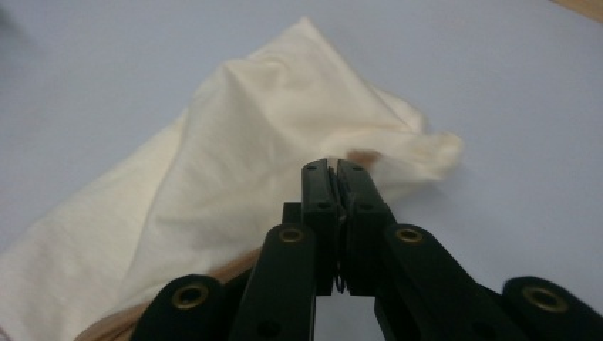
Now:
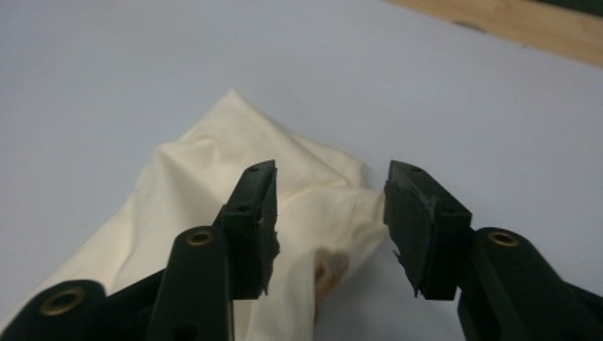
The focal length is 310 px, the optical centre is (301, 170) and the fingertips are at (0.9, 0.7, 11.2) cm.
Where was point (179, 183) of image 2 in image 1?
[239, 101]
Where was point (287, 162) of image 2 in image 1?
[353, 99]
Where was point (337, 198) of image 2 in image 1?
[397, 141]
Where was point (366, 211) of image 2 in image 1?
[425, 156]
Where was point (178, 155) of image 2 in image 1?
[242, 74]
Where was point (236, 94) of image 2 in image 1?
[310, 22]
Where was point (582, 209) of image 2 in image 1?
out of view
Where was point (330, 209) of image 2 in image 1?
[391, 149]
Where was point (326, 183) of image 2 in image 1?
[388, 127]
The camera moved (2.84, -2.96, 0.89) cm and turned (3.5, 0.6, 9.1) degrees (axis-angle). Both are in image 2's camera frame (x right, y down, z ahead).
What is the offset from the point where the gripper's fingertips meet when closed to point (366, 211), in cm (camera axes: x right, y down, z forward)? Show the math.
Same point in image 1: (425, 156)
Lens distortion: small
Without the rotation = (425, 156) rotated by (-3.5, -0.6, -9.1) degrees = (419, 156)
Parallax in y = 156 - 211 = -55 px
Pixels from centre = 156 - 170 = -14 px
Depth = (focal length · move down - pixels from centre · move ahead) / parallax = (310 · (-2.96) - (-14) · 0.89) / (-55) = (-917.6 - (-12.46)) / (-55) = -905.14 / (-55) = 16.5 cm
Right of the camera = (x - centre x) · depth / focal length = (366 - 301) · 16.5 / 310 = 3.5 cm
Down from the camera = (y - centre y) · depth / focal length = (211 - 170) · 16.5 / 310 = 2.2 cm
Offset = (right, down, depth) - fingertips = (3.5, 2.2, 16.5) - (0.9, 0.7, 11.2) = (2.6, 1.5, 5.3) cm
Between the fingers? no
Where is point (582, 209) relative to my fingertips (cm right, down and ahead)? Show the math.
Same point in image 1: out of view, so can't triangulate
Estimated depth ≈ 17.1 cm
Right of the camera ≈ 15.7 cm
Down from the camera ≈ 2.2 cm
Offset = (right, down, depth) - fingertips = (15.7, 2.2, 17.1) - (0.9, 0.7, 11.2) = (14.8, 1.5, 5.9) cm
Between the fingers? no
